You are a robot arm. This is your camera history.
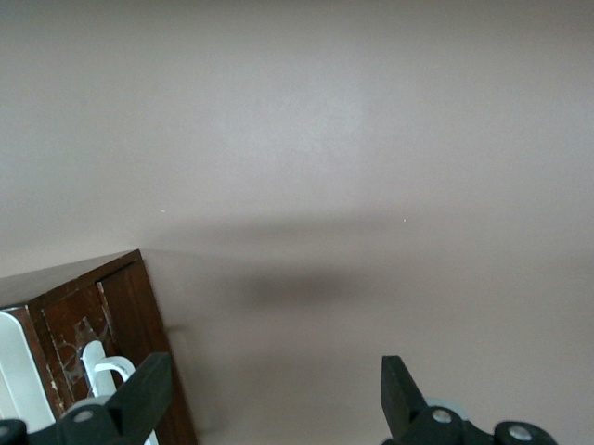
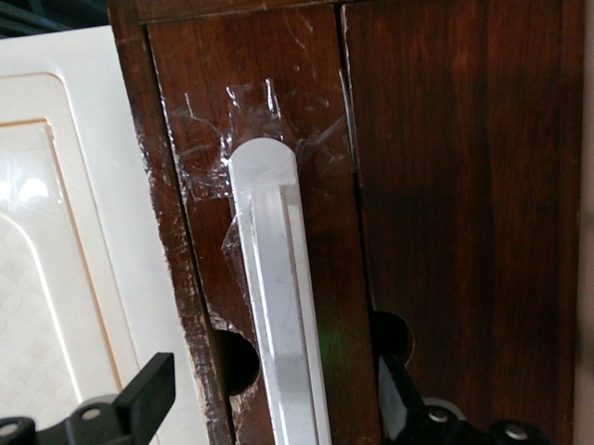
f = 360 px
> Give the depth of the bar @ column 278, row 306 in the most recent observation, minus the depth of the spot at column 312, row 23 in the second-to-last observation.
-303 millimeters
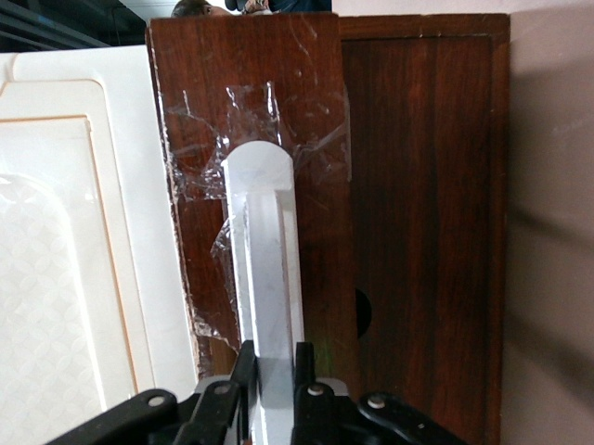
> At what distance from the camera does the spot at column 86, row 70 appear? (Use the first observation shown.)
about 457 millimeters
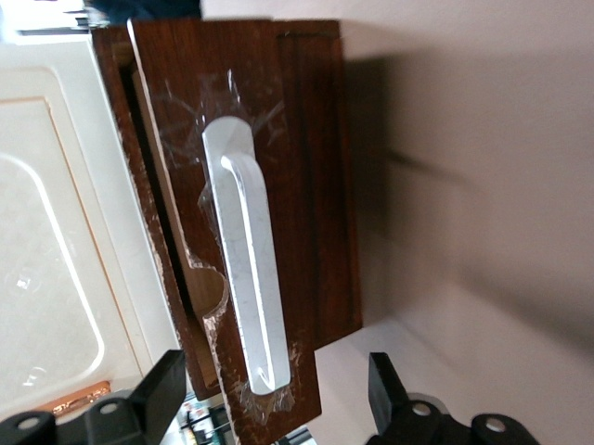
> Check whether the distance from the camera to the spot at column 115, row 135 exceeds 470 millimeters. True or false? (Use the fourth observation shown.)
false
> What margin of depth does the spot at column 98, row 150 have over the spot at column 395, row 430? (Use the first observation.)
about 352 millimeters
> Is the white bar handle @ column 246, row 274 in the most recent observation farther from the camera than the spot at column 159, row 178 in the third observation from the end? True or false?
true
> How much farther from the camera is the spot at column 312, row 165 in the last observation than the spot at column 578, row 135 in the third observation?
182 millimeters
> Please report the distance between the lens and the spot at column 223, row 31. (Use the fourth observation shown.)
about 198 millimeters
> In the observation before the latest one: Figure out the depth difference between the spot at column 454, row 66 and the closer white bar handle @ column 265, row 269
about 73 millimeters
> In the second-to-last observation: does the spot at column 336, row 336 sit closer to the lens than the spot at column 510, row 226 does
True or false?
true
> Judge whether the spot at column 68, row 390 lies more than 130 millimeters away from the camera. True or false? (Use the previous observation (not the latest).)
true
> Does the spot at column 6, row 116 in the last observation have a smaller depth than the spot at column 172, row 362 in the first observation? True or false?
true
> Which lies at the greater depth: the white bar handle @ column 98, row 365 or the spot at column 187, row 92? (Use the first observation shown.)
the spot at column 187, row 92
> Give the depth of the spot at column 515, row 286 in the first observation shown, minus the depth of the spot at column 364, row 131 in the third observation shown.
301 millimeters
